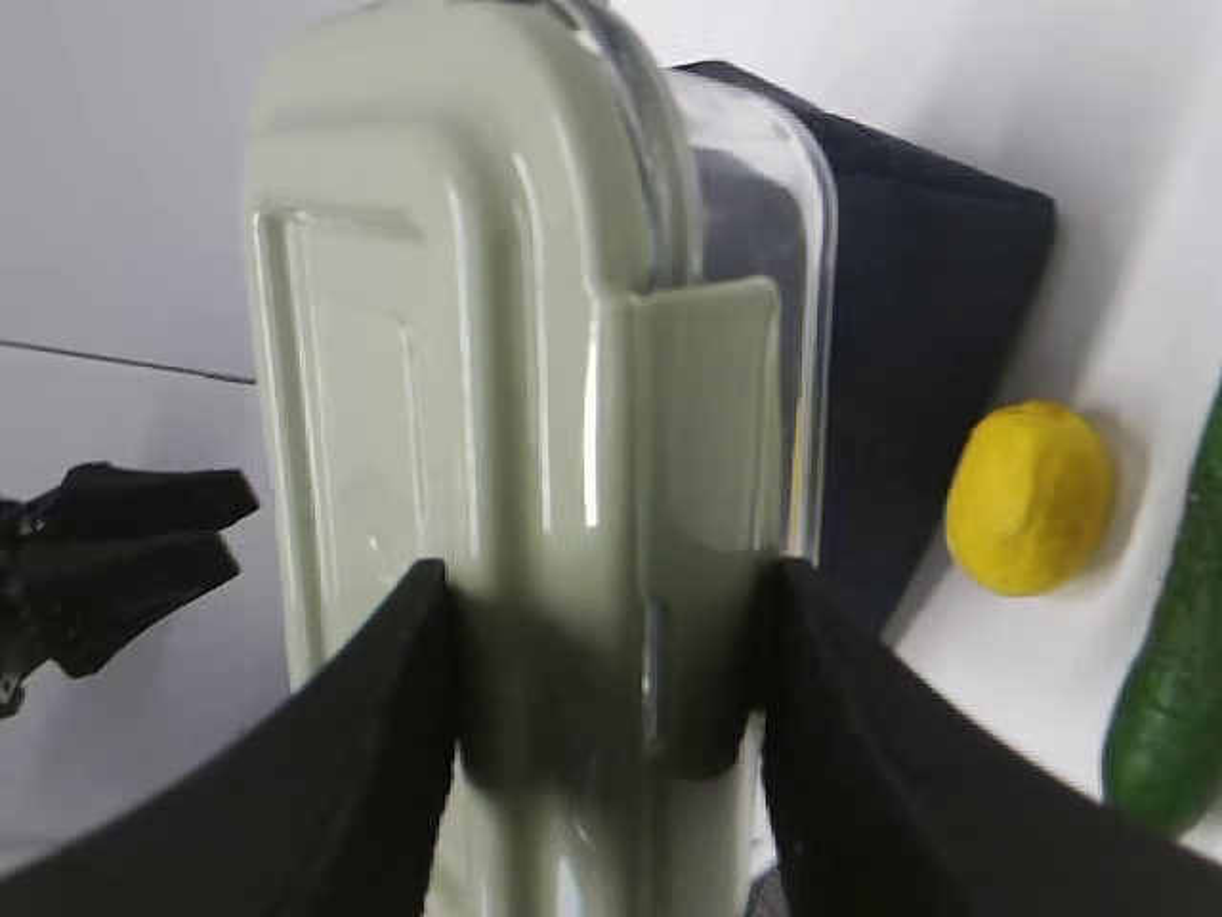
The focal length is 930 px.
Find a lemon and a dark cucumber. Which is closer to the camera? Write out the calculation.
Lemon: at (1028, 507), depth ≈ 30.9 cm
Dark cucumber: at (1165, 736), depth ≈ 26.3 cm
Compare the depths: 26.3 < 30.9
Closer to the camera: dark cucumber
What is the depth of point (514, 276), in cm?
9.3
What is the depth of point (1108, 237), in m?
0.34
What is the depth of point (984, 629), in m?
0.36
